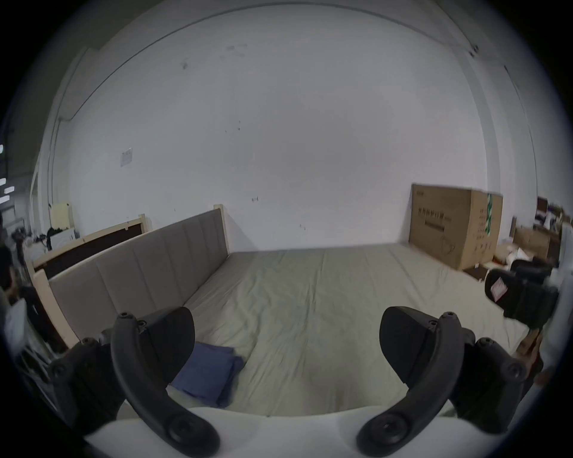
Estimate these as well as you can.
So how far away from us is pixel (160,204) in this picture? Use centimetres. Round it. 124 centimetres
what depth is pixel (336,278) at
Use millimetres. 804 millimetres
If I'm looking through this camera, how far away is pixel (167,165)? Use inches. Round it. 45 inches
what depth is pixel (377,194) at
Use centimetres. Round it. 114 centimetres
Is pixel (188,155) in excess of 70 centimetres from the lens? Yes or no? yes
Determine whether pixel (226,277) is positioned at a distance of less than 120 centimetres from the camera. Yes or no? yes
